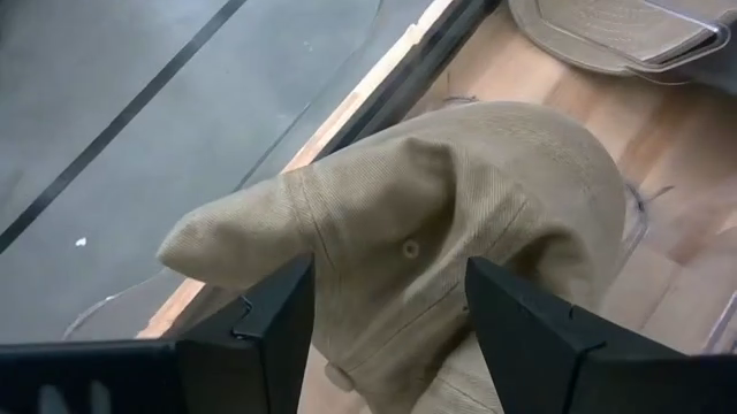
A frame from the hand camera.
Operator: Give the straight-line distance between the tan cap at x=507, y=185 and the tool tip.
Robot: 0.044 m
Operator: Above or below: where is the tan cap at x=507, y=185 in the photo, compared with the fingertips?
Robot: above
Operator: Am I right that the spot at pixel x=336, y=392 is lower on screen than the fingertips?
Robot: yes
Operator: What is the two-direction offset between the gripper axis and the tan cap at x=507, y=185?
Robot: 0.033 m right, 0.022 m up
